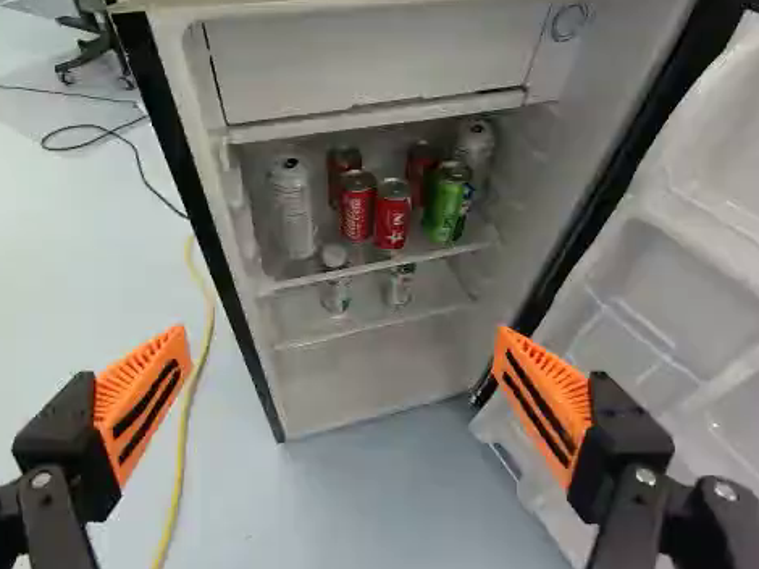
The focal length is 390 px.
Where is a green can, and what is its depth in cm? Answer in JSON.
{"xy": [449, 191], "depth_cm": 54.7}
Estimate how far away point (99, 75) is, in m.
2.09
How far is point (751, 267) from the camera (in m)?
0.29
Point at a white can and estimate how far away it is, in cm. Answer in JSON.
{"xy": [288, 175], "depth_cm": 49.5}
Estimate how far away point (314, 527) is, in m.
0.68
